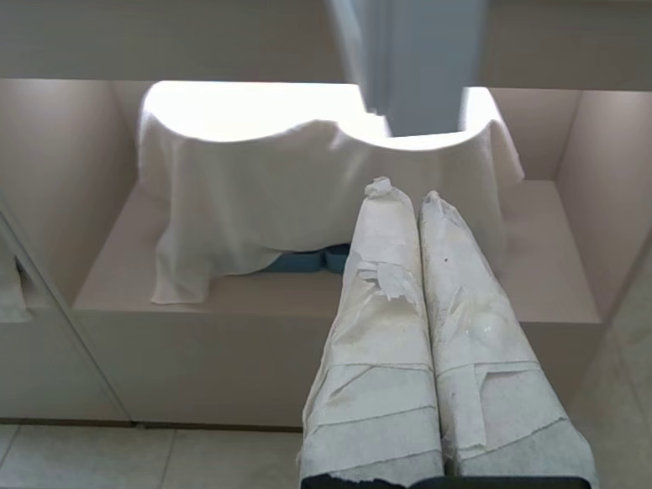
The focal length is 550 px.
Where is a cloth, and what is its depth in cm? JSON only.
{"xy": [263, 154], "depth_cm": 73.9}
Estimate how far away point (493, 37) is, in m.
0.51
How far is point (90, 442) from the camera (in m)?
1.09
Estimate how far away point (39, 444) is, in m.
1.09
